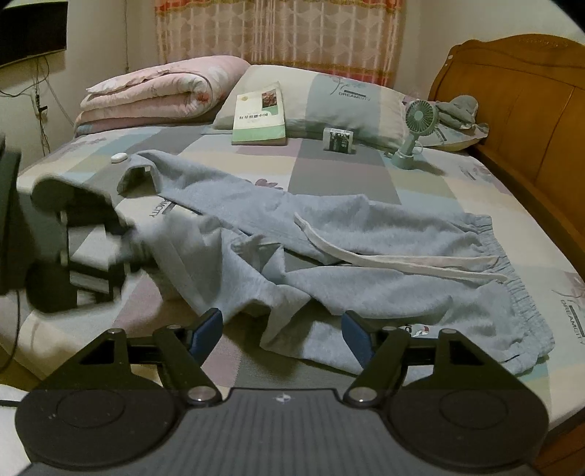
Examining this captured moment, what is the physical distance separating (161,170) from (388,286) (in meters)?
0.50

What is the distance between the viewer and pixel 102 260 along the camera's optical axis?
1.203ft

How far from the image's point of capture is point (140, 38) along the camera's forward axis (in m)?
1.82

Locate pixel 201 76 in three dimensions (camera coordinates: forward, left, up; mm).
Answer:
(855, 319, 675)

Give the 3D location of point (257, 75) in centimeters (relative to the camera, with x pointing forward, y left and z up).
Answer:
(86.8, 10.1, 66.5)

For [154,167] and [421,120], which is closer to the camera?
[154,167]

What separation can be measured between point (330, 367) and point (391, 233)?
239mm

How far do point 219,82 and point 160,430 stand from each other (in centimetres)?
114.6

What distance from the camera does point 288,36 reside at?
185.8 cm

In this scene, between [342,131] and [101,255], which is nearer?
[101,255]

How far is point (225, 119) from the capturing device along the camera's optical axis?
869mm

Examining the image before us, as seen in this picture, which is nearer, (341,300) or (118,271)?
(118,271)

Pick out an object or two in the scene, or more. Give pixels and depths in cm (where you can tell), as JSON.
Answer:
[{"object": "patchwork bed sheet", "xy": [340, 172], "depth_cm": 62.7}, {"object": "pillow", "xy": [329, 99], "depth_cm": 78.1}, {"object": "small box", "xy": [338, 139], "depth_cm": 71.3}, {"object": "green book", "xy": [260, 117], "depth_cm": 78.9}, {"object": "folded pink quilt", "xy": [157, 92], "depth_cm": 90.0}, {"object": "wooden headboard", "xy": [530, 110]}]

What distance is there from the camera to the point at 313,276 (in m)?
0.29

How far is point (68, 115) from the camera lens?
1381mm

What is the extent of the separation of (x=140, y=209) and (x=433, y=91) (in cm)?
173.9

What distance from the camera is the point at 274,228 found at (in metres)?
0.41

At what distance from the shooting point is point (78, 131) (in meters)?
1.10
